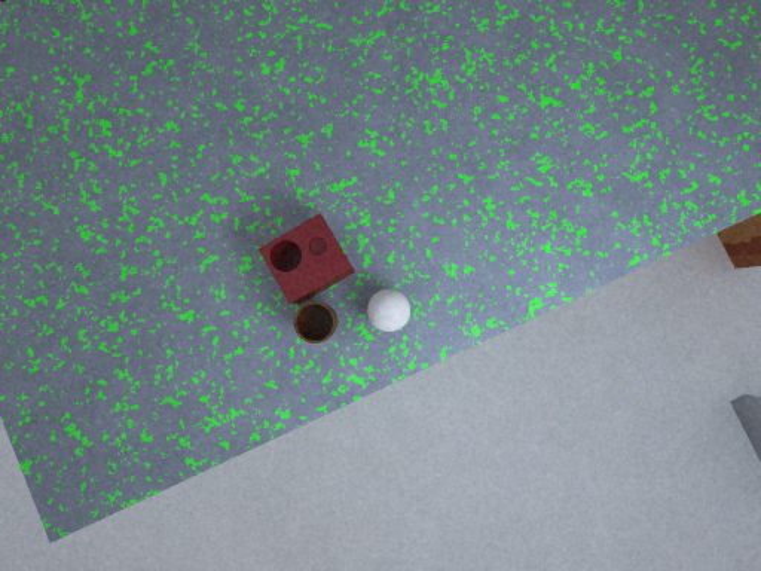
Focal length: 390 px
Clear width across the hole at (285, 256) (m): 0.039
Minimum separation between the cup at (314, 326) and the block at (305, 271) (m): 0.009
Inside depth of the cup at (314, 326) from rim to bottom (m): 0.053
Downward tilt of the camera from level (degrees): 86
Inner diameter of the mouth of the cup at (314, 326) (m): 0.044
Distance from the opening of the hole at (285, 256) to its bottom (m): 0.046
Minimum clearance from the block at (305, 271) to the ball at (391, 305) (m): 0.041
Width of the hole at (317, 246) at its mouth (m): 0.022
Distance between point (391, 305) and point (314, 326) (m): 0.116
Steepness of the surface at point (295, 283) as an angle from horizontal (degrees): 0
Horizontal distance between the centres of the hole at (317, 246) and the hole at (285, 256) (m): 0.040
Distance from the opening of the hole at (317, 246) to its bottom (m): 0.008
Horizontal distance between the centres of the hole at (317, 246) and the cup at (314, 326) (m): 0.092
